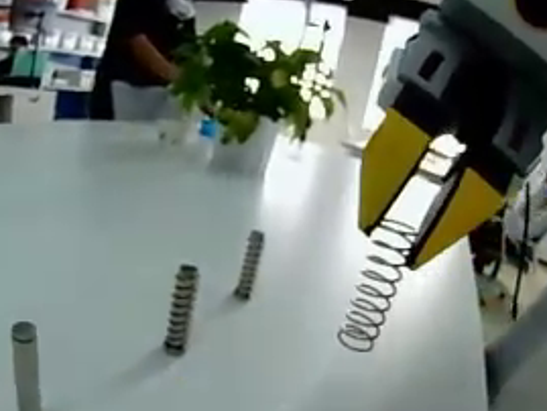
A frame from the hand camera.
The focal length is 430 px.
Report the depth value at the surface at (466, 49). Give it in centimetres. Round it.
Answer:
roughly 19 centimetres
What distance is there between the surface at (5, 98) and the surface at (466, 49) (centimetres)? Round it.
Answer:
roughly 314 centimetres
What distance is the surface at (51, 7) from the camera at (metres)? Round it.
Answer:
roughly 3.43 metres
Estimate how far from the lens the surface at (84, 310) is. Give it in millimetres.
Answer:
roughly 278 millimetres
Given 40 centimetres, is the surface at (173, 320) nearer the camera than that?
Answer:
yes
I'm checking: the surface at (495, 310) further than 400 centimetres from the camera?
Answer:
no
